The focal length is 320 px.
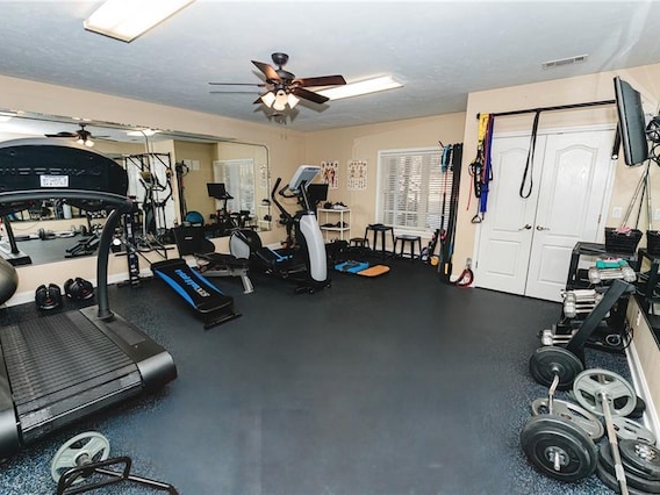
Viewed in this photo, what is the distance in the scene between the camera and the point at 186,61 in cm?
320

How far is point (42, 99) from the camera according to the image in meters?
3.81

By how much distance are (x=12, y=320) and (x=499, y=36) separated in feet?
18.6

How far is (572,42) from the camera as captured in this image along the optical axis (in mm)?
2946

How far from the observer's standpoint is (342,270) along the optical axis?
5.69 m

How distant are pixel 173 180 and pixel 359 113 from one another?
354 cm

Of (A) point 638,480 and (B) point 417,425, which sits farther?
(B) point 417,425

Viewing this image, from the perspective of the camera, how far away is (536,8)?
2375 mm

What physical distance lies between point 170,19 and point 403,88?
9.36ft

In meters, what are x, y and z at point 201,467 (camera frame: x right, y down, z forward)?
(-0.73, 1.24, 1.79)

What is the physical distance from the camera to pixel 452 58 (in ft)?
10.7

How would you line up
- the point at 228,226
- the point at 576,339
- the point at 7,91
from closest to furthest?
the point at 576,339, the point at 7,91, the point at 228,226

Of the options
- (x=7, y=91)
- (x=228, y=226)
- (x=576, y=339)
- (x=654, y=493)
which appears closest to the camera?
(x=654, y=493)

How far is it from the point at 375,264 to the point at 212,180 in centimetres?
376

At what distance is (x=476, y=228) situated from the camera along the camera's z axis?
4.81 meters

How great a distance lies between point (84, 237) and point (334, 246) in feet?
13.8

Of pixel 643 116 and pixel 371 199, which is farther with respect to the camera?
pixel 371 199

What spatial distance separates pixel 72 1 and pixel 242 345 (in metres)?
2.98

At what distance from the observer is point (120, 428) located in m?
2.05

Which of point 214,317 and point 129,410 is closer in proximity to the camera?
point 129,410

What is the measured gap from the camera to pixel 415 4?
2.28 m

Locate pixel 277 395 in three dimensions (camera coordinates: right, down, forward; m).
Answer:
(-0.40, 1.11, 2.39)

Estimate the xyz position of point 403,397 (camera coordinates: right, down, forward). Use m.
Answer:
(0.54, 1.12, 2.42)
